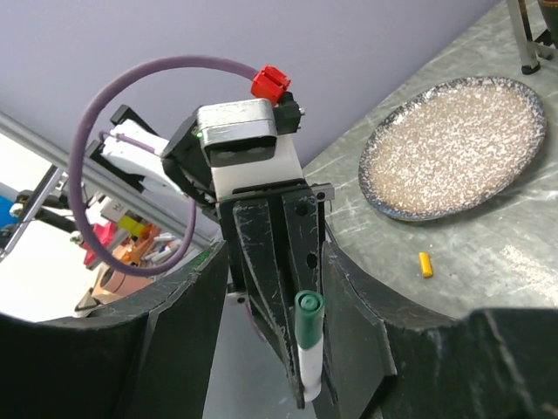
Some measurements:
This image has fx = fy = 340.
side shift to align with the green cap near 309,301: Right by 15 mm.
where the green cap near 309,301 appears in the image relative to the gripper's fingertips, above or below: Below.
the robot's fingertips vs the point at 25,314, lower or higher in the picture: Higher.
